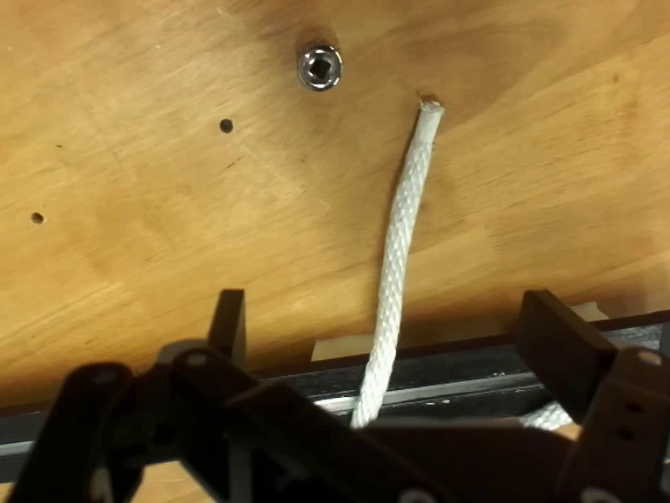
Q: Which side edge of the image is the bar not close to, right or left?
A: left
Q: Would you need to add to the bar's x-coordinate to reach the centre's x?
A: no
